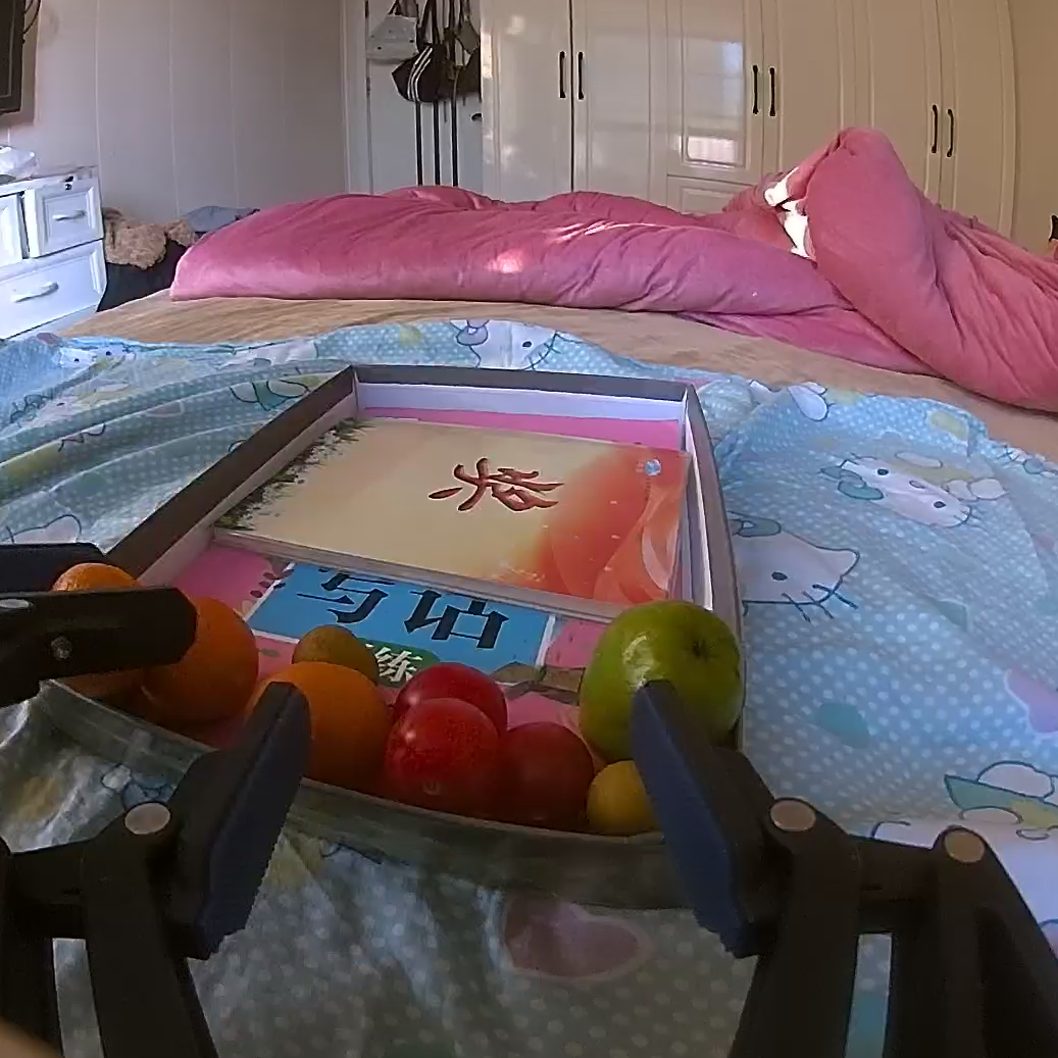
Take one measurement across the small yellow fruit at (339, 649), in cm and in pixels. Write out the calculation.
Actual size ≈ 2.4 cm
Opposite edges: (300, 639), (375, 660)
Size in pixels = sqrt((375 - 300)^2 + (660 - 639)^2) = 78 px
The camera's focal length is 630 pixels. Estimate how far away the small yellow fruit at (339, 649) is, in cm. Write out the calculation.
Depth = focal length * actual size / size in pixels = 630 * 2.4 / 78 = 19.4 cm
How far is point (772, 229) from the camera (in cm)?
85.2
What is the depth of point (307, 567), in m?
0.258
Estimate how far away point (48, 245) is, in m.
1.242
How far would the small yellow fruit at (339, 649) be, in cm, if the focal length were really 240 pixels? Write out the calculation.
Depth = focal length * actual size / size in pixels = 240 * 2.4 / 78 = 7.4 cm
